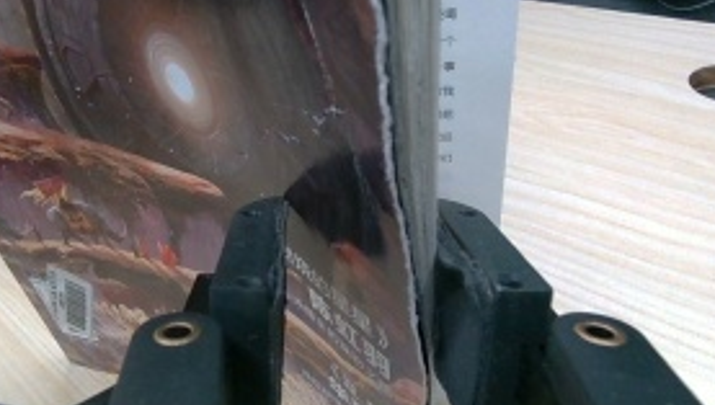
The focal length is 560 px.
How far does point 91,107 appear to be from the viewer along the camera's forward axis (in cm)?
12.9

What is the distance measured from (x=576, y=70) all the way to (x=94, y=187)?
348 mm

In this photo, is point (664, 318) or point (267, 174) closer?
point (267, 174)

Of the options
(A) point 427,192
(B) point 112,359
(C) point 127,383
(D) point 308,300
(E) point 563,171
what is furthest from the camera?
(E) point 563,171

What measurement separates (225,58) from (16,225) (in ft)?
0.481

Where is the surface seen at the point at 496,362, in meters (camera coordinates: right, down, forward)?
(0.018, 0.021, 0.076)

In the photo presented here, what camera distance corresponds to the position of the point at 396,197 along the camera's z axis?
0.259 ft

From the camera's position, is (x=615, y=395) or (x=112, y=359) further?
(x=112, y=359)

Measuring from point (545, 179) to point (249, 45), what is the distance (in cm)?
26.5

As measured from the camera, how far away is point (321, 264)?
10.0cm

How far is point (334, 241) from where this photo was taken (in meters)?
0.094

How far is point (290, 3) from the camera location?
0.242 ft

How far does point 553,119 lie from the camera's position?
362 millimetres

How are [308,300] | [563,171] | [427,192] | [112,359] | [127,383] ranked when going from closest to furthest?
[127,383]
[427,192]
[308,300]
[112,359]
[563,171]

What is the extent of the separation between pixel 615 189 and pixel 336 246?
10.11 inches

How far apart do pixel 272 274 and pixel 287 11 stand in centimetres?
3.6

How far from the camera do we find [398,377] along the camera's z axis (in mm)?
99

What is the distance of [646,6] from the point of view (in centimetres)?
188.8

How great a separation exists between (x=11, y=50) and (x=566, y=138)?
302 millimetres

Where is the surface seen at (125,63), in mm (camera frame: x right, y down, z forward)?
(-46, -27, 106)

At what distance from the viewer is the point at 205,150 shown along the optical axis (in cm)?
11.2

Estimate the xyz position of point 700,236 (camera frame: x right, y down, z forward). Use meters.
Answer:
(0.161, 0.016, 0.280)

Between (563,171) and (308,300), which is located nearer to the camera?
(308,300)
